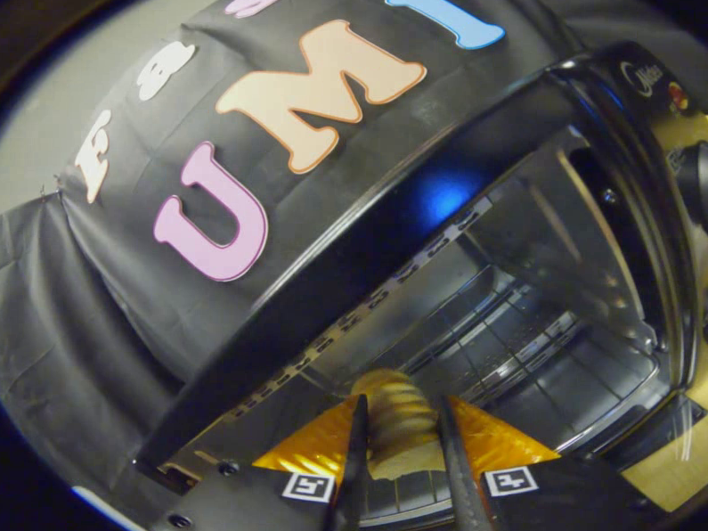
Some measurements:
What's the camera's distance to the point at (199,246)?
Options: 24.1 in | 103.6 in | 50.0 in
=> 24.1 in
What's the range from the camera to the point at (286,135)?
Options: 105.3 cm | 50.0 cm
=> 50.0 cm
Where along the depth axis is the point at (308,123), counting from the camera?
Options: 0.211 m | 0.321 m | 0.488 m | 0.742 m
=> 0.488 m
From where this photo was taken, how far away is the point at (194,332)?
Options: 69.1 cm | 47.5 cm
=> 69.1 cm
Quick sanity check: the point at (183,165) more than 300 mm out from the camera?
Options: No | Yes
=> Yes
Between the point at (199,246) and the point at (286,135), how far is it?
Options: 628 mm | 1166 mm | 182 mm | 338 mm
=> 338 mm
